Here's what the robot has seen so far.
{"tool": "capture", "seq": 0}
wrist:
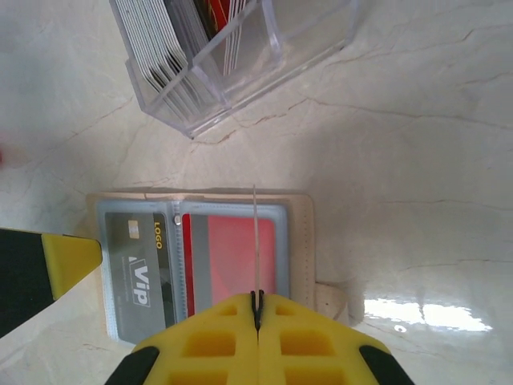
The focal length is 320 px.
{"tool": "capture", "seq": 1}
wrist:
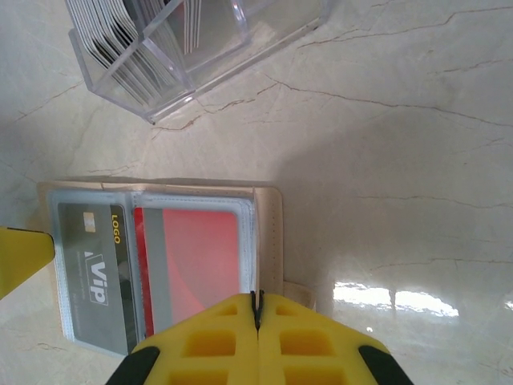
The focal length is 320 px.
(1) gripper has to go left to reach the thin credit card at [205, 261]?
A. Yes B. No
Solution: A
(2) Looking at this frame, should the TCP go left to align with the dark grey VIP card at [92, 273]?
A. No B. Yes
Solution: B
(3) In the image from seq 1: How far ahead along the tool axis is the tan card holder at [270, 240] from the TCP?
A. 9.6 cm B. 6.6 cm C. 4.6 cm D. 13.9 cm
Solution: C
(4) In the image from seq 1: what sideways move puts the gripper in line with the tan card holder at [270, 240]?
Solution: Right: 0.6 cm
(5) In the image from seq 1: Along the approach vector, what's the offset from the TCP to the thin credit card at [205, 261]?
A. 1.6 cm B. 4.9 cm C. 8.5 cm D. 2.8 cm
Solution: B
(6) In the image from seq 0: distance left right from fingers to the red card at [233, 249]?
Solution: Left: 1.1 cm
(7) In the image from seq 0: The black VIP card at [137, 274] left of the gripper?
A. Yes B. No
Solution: A
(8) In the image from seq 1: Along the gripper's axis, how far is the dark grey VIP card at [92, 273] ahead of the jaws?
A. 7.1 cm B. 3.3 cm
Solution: A
